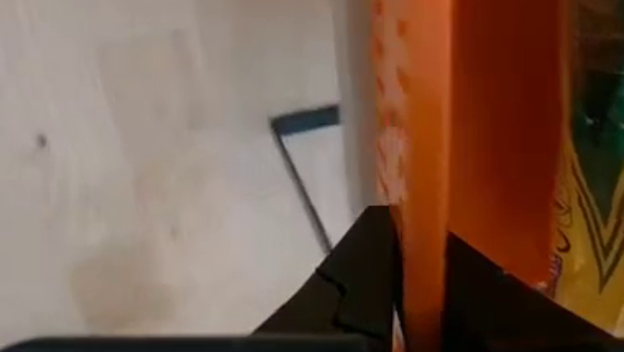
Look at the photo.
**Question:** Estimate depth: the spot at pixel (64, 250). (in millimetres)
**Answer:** 297 millimetres.

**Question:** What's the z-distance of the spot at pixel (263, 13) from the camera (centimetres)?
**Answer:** 25.6 centimetres.

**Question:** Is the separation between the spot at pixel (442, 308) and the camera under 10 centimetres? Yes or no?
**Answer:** Yes.

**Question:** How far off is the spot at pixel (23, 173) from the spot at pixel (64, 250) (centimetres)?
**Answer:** 5.2 centimetres.

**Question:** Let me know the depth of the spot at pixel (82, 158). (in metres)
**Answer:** 0.272 metres.

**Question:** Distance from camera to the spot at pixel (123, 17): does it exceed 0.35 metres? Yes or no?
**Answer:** No.

